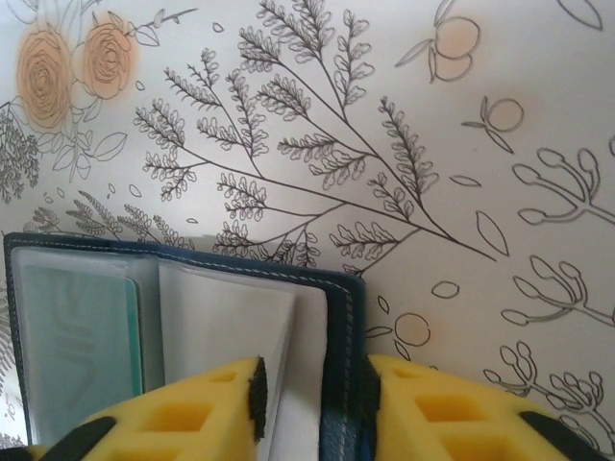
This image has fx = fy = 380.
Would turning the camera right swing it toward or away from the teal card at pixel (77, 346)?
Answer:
away from
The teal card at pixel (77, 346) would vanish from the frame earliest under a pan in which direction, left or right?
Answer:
right
